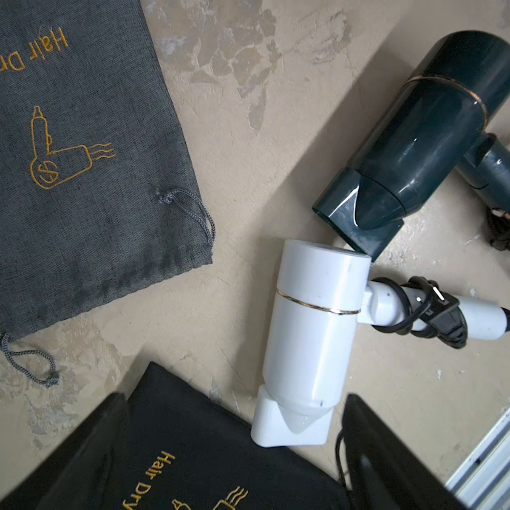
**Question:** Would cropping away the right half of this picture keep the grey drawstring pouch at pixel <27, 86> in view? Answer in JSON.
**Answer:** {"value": "yes"}

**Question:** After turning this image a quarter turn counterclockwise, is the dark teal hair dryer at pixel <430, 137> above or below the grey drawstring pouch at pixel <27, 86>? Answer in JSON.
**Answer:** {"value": "above"}

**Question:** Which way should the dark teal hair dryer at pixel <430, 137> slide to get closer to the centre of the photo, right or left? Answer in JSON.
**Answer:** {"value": "left"}

